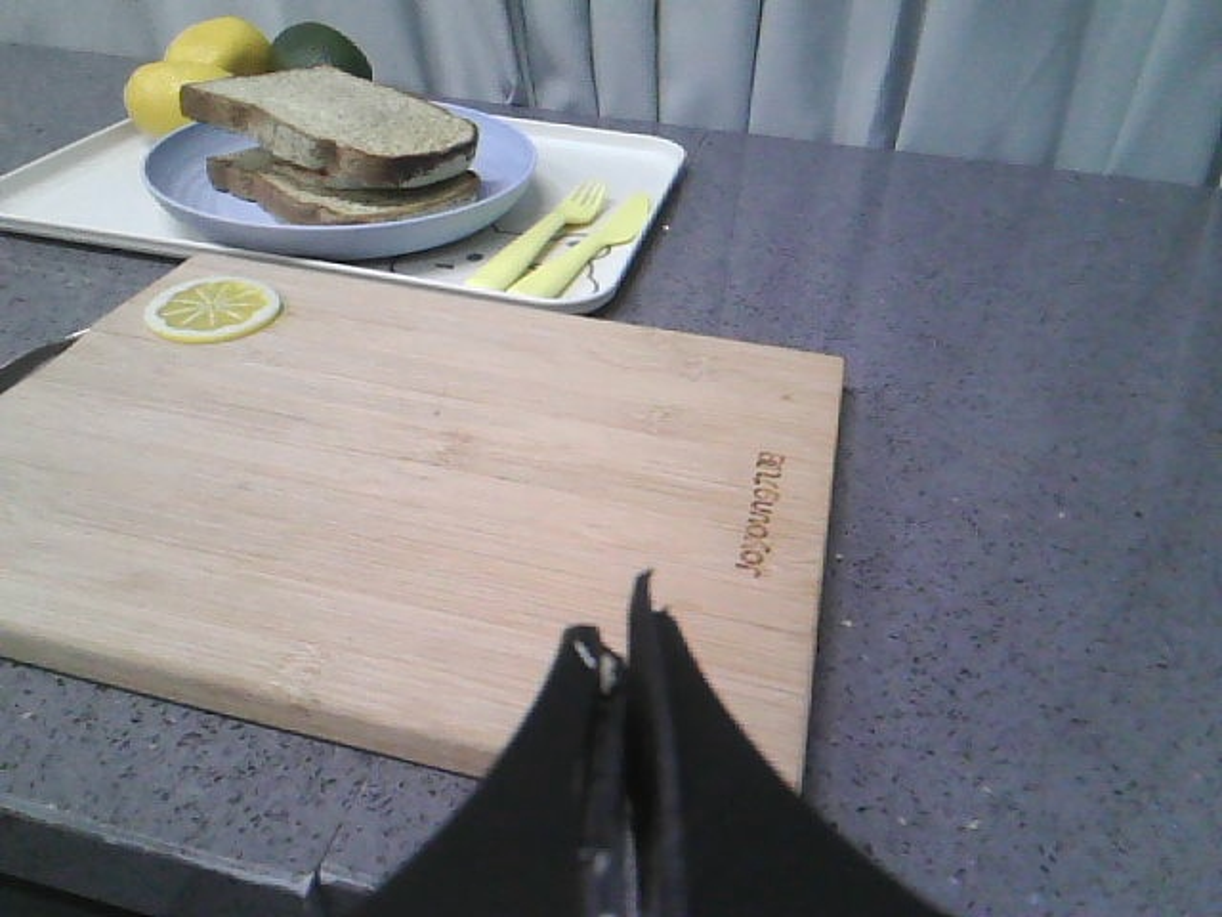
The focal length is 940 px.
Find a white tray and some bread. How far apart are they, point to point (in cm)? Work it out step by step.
White tray: at (83, 191), depth ≈ 58.4 cm
Bread: at (350, 128), depth ≈ 52.2 cm
Offset in the image plane ≈ 18.2 cm
Depth offset = 58.4 - 52.2 = 6.2 cm
Total distance = √(offset in the image plane² + depth offset²) = √(18.2² + 6.2²) = 19.2 cm
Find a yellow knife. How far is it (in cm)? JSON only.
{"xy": [621, 228], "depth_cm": 56.6}
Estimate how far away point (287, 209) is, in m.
0.527
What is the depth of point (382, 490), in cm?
34.0
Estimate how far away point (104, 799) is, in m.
0.256
